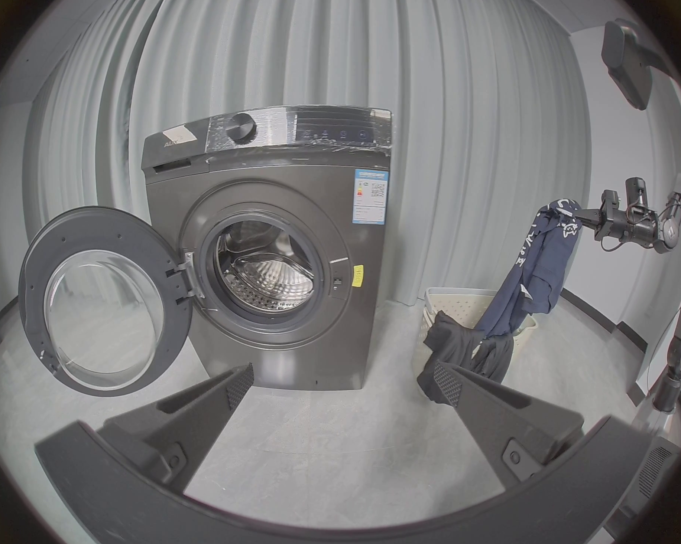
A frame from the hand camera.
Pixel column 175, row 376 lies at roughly 23.1 inches from the camera.
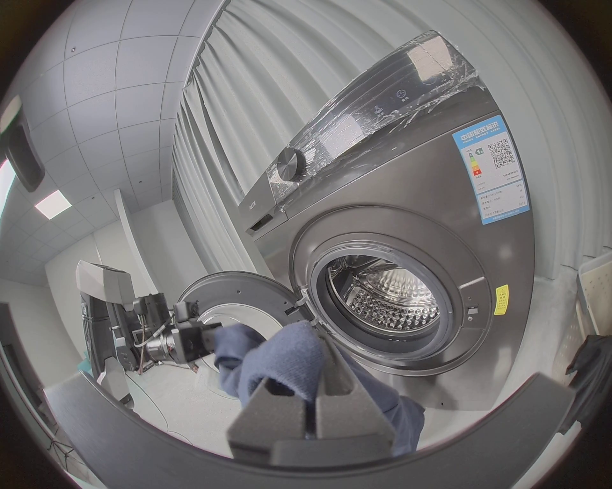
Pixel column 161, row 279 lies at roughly 114.9 inches from the camera.
